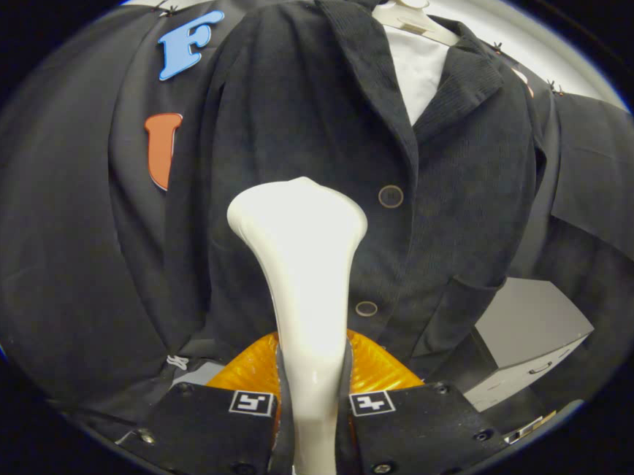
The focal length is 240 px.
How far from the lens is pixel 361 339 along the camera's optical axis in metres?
0.121

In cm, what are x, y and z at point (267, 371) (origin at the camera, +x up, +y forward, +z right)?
(-7.0, 8.8, -2.2)

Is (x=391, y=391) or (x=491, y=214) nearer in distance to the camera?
(x=391, y=391)

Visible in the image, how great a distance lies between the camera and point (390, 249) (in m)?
0.202

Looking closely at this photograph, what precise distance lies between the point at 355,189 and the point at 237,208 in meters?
0.095

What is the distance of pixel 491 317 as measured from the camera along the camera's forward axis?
0.312 meters

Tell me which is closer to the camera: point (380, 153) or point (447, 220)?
point (380, 153)

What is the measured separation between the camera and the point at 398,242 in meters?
0.200

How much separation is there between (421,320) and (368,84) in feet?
0.919

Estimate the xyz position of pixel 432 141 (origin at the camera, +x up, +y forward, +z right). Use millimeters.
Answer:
(94, 168, 99)

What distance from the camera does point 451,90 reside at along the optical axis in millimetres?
143

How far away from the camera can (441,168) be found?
0.180 m

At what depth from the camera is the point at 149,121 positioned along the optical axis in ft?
1.694

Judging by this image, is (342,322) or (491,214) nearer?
(342,322)

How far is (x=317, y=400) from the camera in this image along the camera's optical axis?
8.7 cm

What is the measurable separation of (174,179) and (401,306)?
0.929 ft

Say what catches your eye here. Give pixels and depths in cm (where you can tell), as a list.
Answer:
- white shirt (418,69)
- white garment steamer (303,277): 12.2 cm
- dark jacket (297,117): 16.9 cm
- pale hanger (410,18)

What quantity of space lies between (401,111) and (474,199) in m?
0.121
